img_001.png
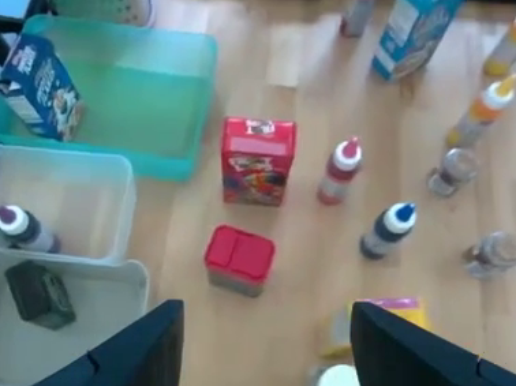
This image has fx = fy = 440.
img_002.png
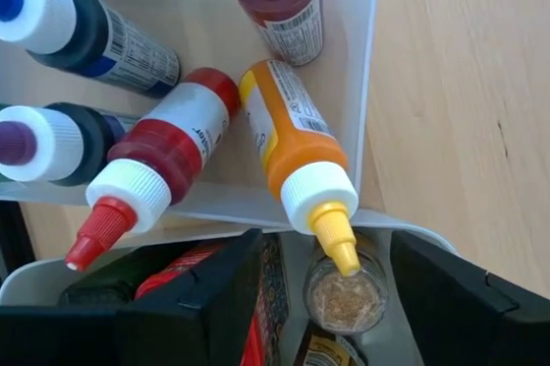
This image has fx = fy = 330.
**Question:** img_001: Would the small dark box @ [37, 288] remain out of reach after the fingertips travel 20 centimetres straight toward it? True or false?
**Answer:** true

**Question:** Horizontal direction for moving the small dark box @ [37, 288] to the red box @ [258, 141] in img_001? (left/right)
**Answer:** right

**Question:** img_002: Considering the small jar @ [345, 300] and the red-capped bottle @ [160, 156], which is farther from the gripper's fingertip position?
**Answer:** red-capped bottle

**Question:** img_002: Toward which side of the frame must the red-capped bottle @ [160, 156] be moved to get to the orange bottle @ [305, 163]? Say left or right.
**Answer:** right

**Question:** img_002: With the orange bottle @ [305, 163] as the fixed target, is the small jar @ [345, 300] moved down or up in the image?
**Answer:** up

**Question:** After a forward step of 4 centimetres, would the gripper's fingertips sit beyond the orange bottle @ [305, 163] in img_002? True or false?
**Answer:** true

